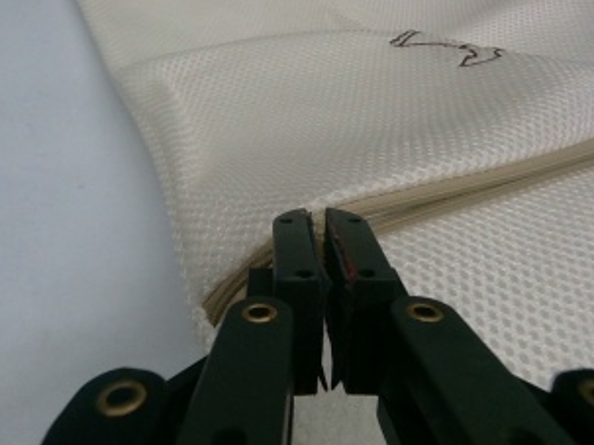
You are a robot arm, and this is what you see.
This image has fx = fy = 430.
> Give a pixel on the zipper, and its distance along the optical axis in mm.
(x=487, y=179), 176mm
